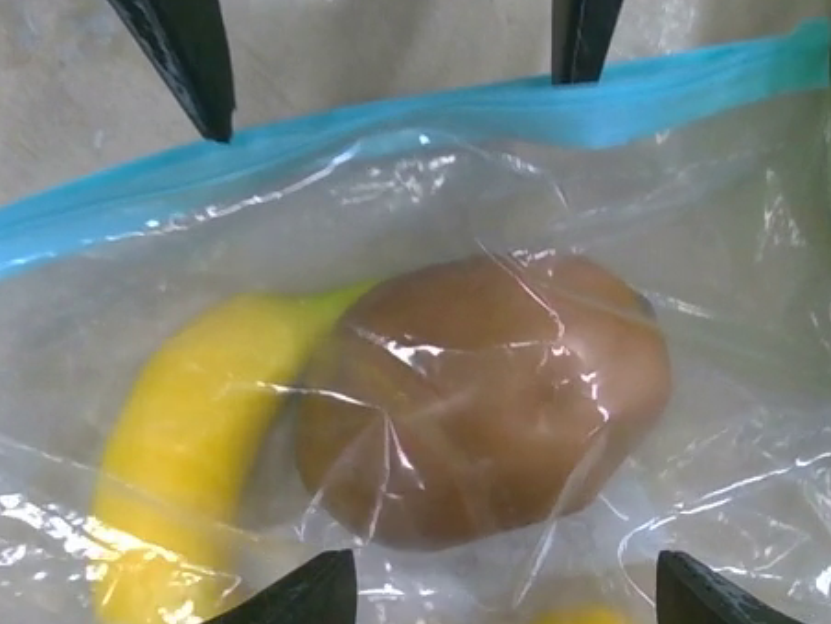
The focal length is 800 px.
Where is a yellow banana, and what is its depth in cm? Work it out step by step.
Location: (204, 398)
Edge pixels: (118, 419), (246, 476)
Size in the image = √((246 - 118)² + (476 - 419)²) = 140 px
Physical size ≈ 3.3 cm
Distance from the camera = focal length · physical size / size in the image = 800 · 3.3 / 140 = 18.9 cm
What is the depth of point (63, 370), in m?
0.214
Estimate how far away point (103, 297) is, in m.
0.214
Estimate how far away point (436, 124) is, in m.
0.205
